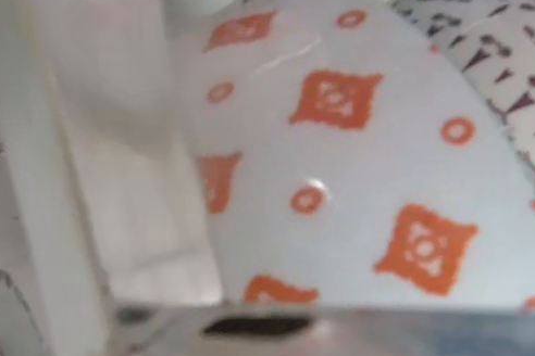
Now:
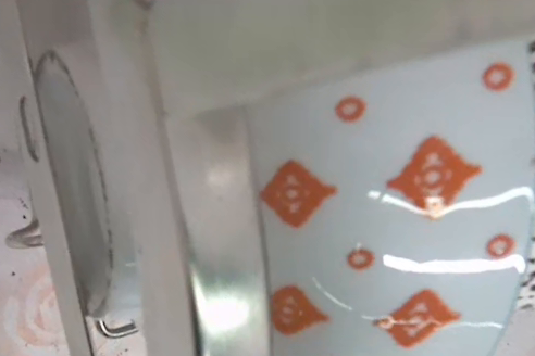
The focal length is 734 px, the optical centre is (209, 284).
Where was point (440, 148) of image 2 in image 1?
moved
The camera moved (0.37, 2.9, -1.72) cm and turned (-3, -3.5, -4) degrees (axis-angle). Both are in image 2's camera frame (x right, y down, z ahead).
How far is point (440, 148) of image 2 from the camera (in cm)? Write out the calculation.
Match in image 1: it moved, so can't triangulate
Depth ~ 10.7 cm
